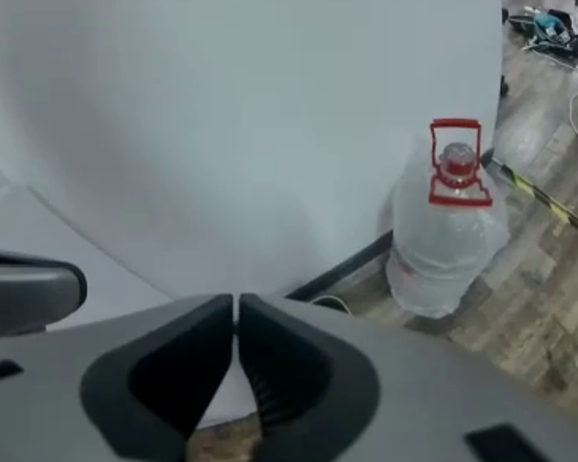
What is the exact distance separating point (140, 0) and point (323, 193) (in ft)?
1.66

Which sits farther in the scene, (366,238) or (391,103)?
(366,238)

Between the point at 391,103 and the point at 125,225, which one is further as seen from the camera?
the point at 391,103

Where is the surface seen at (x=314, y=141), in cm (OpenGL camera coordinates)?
(5.4, 17.0, -44.5)

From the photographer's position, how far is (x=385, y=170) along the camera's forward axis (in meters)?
0.61

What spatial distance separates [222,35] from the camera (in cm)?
24.7

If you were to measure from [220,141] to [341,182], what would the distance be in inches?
12.28

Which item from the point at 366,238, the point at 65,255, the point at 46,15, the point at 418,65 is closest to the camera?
the point at 46,15

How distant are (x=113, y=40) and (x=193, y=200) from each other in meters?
0.30

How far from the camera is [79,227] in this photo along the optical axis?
33.6cm

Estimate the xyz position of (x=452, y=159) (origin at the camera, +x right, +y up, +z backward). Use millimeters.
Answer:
(308, 118, -406)

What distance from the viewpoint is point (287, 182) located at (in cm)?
48.7

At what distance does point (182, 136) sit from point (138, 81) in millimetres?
109

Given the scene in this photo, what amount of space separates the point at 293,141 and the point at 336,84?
131 millimetres

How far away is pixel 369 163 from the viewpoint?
0.56 metres

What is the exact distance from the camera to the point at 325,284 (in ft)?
2.90

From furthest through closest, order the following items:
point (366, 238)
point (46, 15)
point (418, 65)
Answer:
point (366, 238) → point (418, 65) → point (46, 15)

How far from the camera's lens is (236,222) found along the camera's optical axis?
1.637 ft

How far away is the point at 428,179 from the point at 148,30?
554mm

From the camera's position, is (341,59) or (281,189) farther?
(281,189)

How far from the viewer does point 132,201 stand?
35.5 cm

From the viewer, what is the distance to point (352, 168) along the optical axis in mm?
546

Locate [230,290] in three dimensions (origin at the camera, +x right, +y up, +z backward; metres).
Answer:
(-0.161, -0.173, -0.669)
